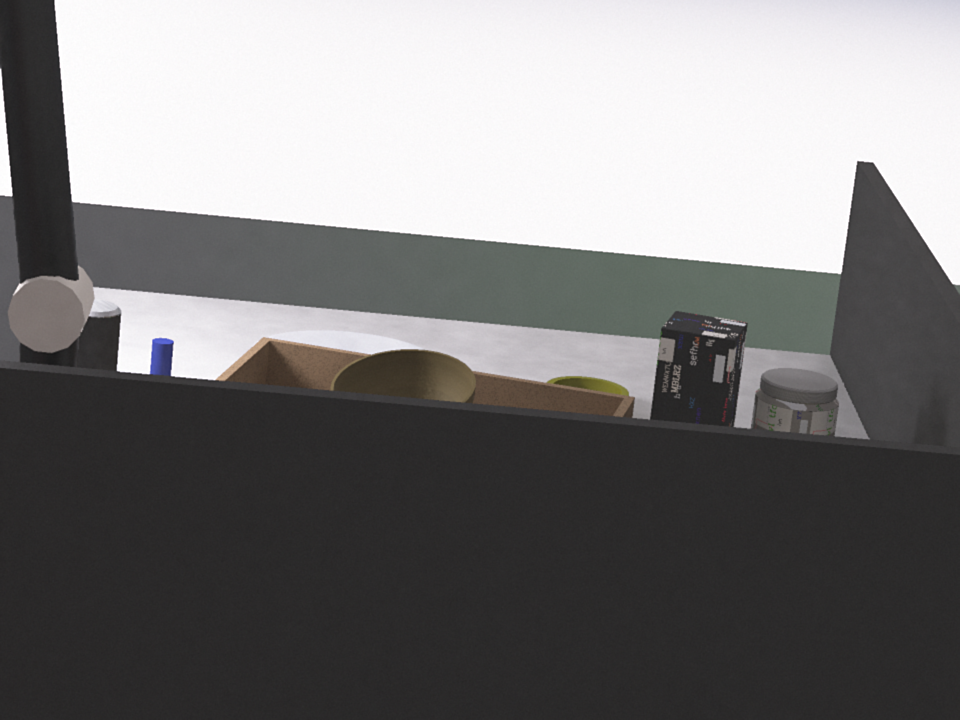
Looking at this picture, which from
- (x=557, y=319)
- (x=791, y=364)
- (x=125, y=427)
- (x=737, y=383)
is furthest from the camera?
(x=557, y=319)

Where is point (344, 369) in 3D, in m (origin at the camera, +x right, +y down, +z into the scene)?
(-0.137, 0.010, 3.138)

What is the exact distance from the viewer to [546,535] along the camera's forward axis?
2.54 m

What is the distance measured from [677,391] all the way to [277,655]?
636 millimetres

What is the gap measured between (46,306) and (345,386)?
40.7 centimetres

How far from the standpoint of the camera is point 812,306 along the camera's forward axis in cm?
736.6

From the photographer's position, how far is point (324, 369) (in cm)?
325.1

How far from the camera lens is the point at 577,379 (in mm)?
3420

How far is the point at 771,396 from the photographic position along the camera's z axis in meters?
3.08

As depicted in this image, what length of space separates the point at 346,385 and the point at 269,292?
3867mm

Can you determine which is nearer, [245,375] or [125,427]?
[125,427]

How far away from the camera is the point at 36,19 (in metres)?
2.78

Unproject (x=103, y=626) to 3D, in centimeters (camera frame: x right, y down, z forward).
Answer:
(-31.0, 22.0, 255.3)

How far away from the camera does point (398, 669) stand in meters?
2.57

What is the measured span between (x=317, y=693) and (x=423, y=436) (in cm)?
24.1

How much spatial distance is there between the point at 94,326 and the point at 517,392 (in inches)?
17.60

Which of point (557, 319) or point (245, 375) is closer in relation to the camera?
point (245, 375)

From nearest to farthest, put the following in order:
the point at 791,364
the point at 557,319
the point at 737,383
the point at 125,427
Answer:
the point at 125,427 → the point at 737,383 → the point at 791,364 → the point at 557,319

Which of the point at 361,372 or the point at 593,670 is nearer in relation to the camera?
the point at 593,670

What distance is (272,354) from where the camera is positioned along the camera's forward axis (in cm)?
325.9

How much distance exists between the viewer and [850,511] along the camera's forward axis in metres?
2.54

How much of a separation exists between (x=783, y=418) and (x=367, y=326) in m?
0.70

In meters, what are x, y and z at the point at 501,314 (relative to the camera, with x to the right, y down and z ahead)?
(0.049, -0.103, 7.014)
